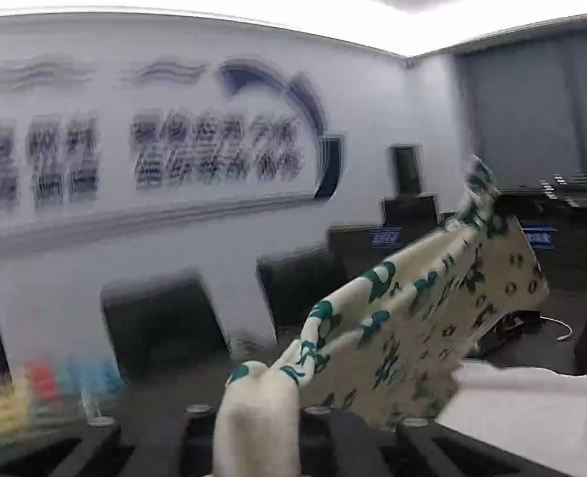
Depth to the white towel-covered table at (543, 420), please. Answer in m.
approximately 0.7 meters
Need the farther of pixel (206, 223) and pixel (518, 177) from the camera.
pixel (518, 177)
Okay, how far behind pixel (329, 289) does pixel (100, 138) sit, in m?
approximately 0.5 meters
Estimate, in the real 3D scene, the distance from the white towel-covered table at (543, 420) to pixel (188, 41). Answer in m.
approximately 3.2 meters
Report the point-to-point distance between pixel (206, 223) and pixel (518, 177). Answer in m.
approximately 3.2 meters
